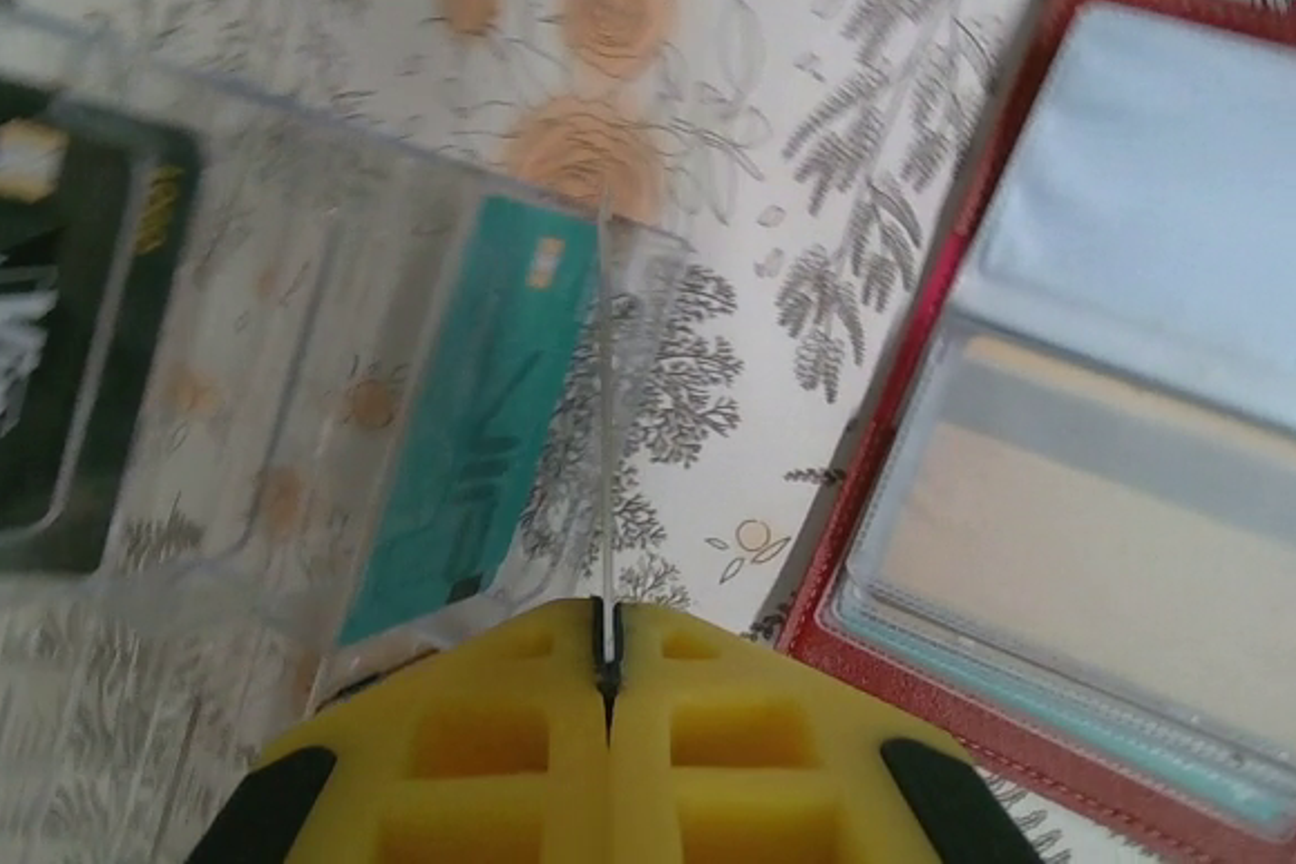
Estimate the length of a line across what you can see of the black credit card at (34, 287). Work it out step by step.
Real span ≈ 8.6 cm
Opposite edges: (34, 88), (34, 570)
Span in the image = 570 − 88 = 482 px
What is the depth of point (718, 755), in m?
0.073
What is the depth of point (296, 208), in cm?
22.4
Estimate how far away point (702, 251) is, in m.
0.199
